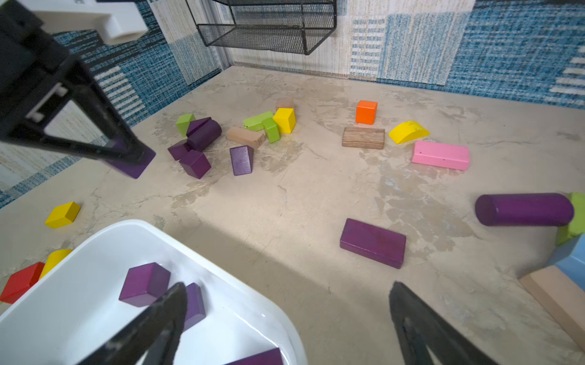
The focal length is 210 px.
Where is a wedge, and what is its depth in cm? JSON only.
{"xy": [241, 159], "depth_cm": 31.9}
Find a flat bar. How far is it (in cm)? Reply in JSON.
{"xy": [372, 242], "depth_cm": 20.7}
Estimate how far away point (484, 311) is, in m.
0.170
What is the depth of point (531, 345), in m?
0.154
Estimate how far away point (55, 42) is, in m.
0.129
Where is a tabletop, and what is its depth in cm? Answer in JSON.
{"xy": [316, 196], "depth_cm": 27.3}
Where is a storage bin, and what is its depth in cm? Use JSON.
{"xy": [78, 300], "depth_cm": 20.2}
